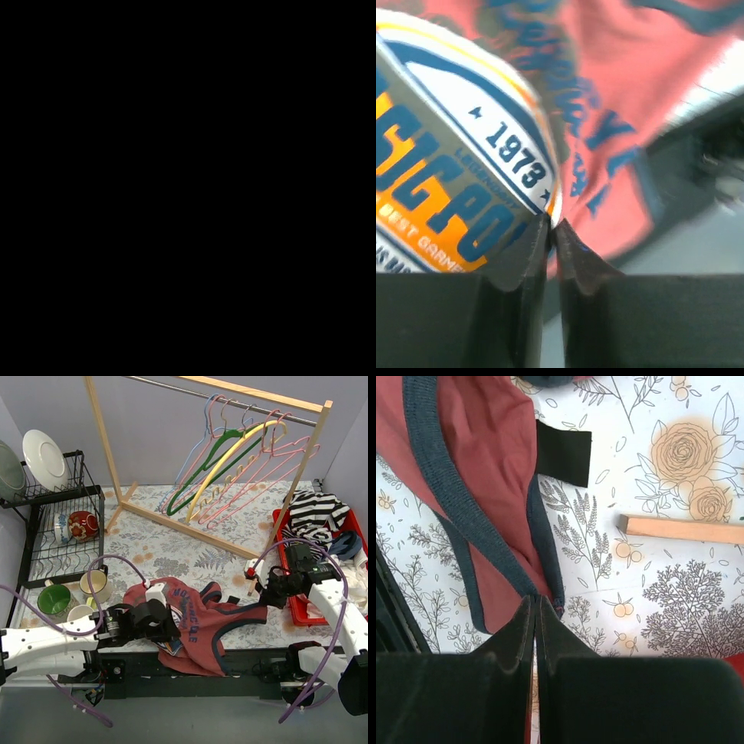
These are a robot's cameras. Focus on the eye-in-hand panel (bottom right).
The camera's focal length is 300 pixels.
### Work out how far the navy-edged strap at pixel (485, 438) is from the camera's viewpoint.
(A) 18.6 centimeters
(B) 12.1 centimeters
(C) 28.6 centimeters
A

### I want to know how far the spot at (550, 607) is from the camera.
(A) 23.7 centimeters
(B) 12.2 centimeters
B

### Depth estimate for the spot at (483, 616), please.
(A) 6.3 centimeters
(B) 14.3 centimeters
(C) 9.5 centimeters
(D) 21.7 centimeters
D

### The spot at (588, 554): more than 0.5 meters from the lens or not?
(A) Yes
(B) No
B

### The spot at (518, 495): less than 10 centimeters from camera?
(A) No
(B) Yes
A

